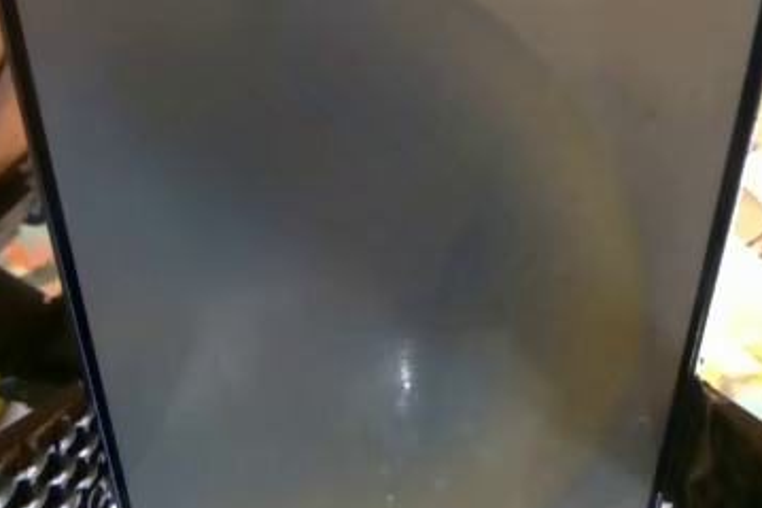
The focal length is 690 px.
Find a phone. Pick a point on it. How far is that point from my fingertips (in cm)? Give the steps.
Where the fingertips would meet: at (362, 422), depth ≈ 9.5 cm
Phone: at (389, 13), depth ≈ 6.4 cm
Forward = object depth - fingertip depth = 6.4 - 9.5 = -3.1 cm
Right of the fingertips ≈ 0.3 cm
Down from the fingertips ≈ -4.9 cm
Straight-line distance = √(forward² + right² + down²) = √((-3.1)² + 0.3² + (-4.9)²) = 5.8 cm
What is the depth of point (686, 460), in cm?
8.7
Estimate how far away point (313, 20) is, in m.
0.06
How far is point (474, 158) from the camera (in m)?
0.07
